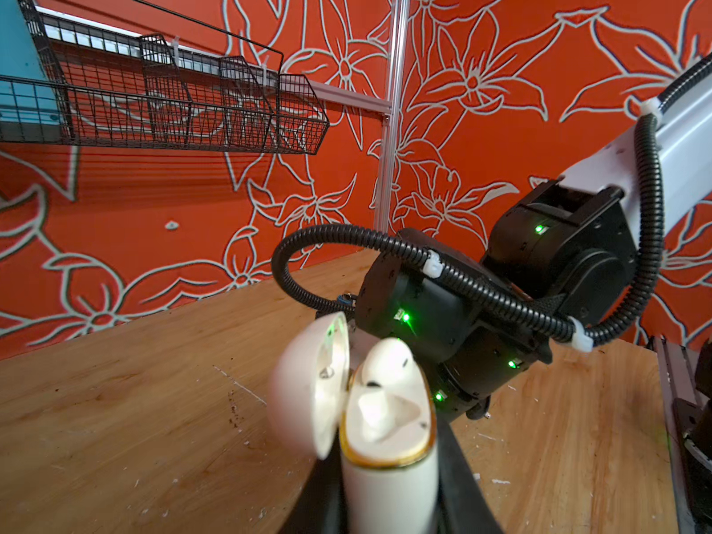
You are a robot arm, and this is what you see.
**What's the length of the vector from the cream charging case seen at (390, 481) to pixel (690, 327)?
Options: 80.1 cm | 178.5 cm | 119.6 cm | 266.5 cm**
80.1 cm

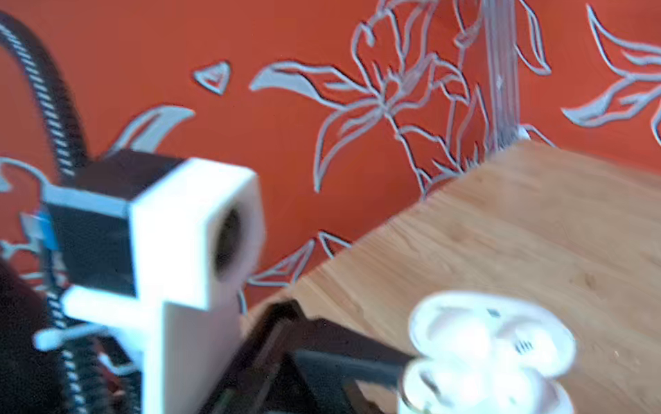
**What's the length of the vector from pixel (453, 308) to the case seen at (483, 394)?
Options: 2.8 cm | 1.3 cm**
2.8 cm

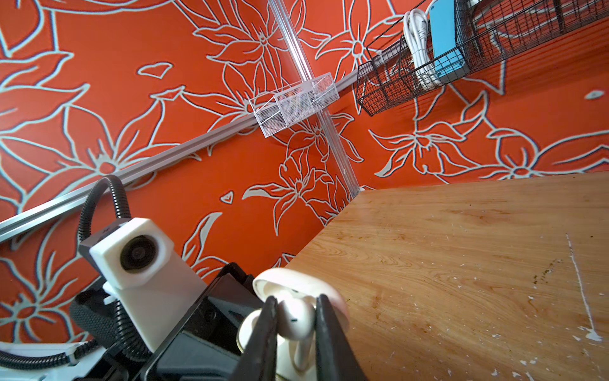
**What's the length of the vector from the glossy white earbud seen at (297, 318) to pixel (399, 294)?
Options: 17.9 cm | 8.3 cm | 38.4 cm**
38.4 cm

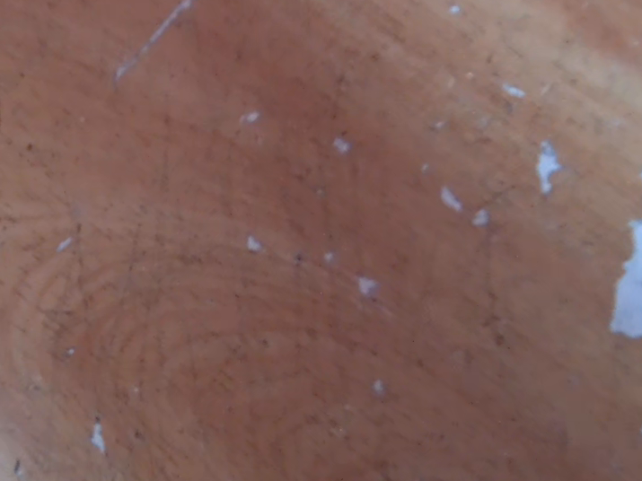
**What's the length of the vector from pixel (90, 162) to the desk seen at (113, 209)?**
0.9 cm

